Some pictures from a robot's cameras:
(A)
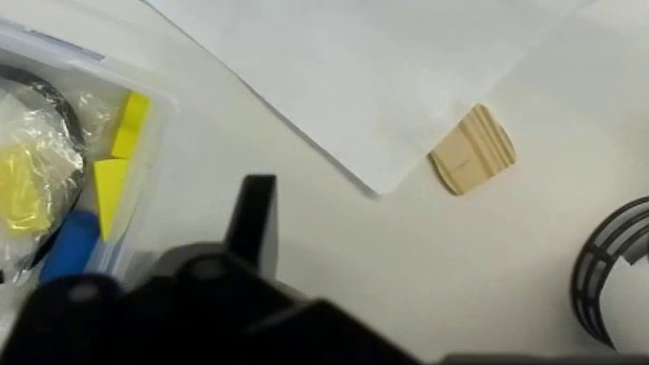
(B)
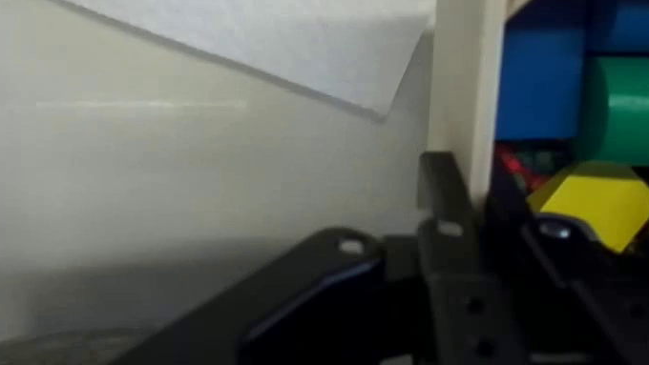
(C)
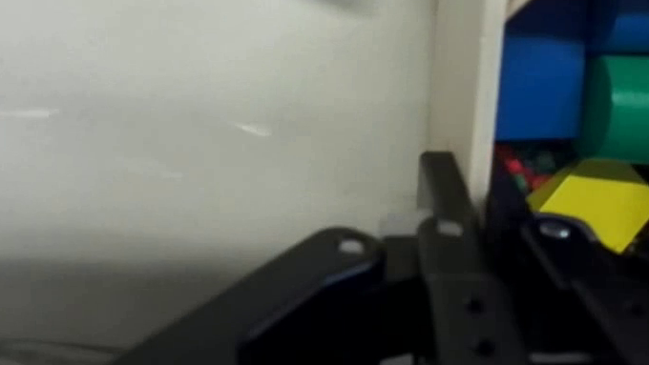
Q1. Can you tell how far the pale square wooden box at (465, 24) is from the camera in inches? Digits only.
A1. 6.0

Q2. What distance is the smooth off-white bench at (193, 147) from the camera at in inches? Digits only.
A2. 8.3

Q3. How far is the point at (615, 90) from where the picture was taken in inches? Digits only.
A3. 6.3

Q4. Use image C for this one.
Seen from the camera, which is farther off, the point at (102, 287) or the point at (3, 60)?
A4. point at (102, 287)

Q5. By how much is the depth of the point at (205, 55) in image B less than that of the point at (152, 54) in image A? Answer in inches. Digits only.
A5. 9.7

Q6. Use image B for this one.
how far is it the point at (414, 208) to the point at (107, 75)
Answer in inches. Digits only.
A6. 5.6

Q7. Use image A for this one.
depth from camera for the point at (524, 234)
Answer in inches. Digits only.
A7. 24.8

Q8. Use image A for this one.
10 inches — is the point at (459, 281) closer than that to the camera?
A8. no

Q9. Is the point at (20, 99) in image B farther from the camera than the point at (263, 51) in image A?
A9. no

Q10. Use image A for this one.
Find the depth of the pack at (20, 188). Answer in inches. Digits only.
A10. 20.2

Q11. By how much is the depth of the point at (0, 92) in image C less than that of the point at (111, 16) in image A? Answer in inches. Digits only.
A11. 11.7

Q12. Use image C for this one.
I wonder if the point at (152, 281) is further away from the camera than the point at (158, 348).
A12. yes

